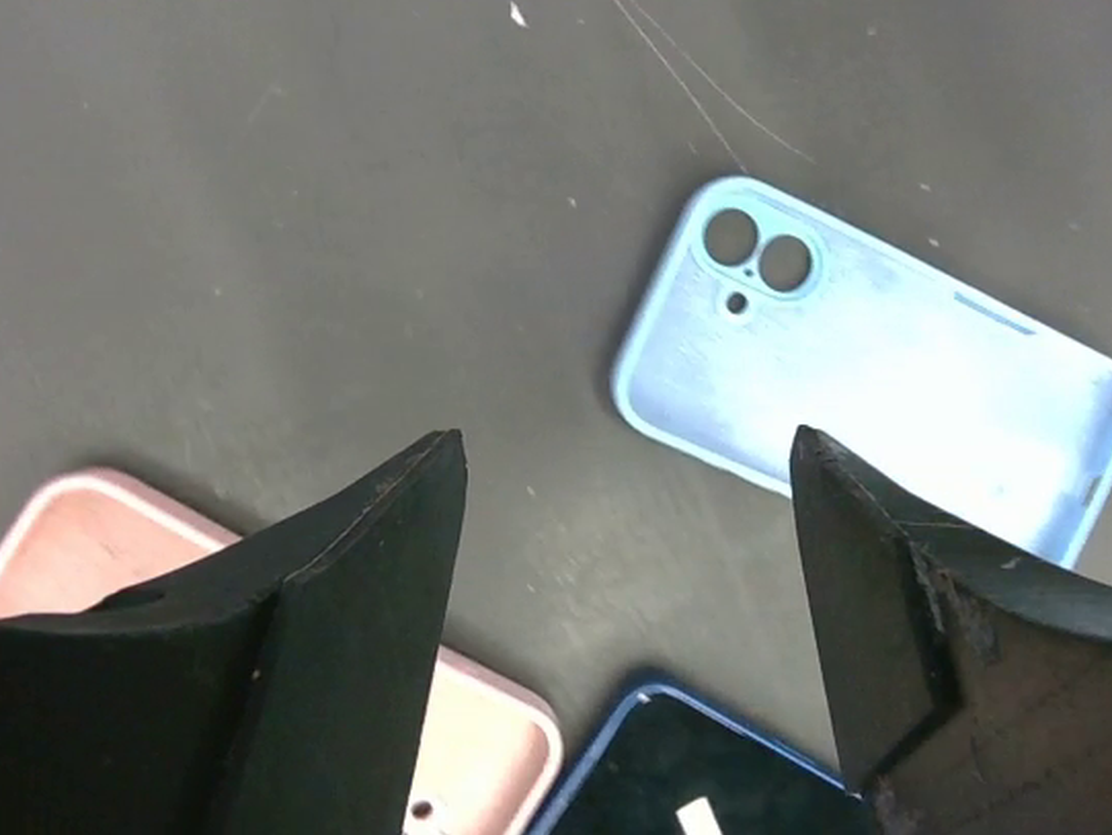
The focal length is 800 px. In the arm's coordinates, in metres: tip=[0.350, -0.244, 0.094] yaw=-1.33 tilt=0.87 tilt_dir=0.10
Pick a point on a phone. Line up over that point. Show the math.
Phone: pixel (97, 532)
Where the gripper would land: (582, 413)
Gap right in the picture ~ -0.126 m
Gap up in the picture ~ -0.029 m
Picture right, in the arm's axes = (cos(yaw), sin(yaw)) = (cos(-1.33), sin(-1.33)) = (0.238, -0.971)
Picture up, in the arm's axes = (-sin(yaw), cos(yaw)) = (0.971, 0.238)
Move = gap right * picture right + gap up * picture up = -0.126 * (0.238, -0.971) + (-0.029) * (0.971, 0.238) = (-0.058, 0.115) m
New position = tip + move = (0.350, -0.244) + (-0.058, 0.115) = (0.292, -0.129) m
Distance to move = sqrt((-0.058)**2 + 0.115**2) = 0.129 m
Lined up to begin with (within 0.02 m)? 0.129 >= 0.02, so no
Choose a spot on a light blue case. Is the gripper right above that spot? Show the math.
Light blue case: pixel (994, 417)
Where the gripper would land: (582, 413)
Gap right in the picture ~ 0.125 m
Gap up in the picture ~ -0.003 m
Picture right, in the arm's axes = (cos(yaw), sin(yaw)) = (cos(-1.33), sin(-1.33)) = (0.238, -0.971)
Picture up, in the arm's axes = (-sin(yaw), cos(yaw)) = (0.971, 0.238)
Move = gap right * picture right + gap up * picture up = 0.125 * (0.238, -0.971) + (-0.003) * (0.971, 0.238) = (0.027, -0.122) m
New position = tip + move = (0.350, -0.244) + (0.027, -0.122) = (0.377, -0.366) m
Distance to move = sqrt(0.027**2 + (-0.122)**2) = 0.125 m
Lined up (within 0.02 m)? 0.125 >= 0.02, so no
